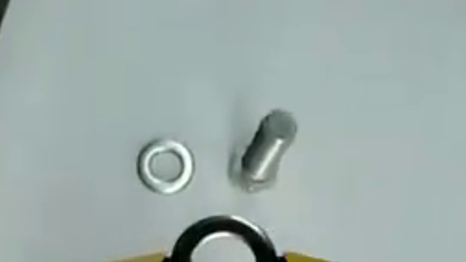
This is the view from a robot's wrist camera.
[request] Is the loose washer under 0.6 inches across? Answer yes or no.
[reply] no
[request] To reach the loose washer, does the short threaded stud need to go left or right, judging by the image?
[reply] left
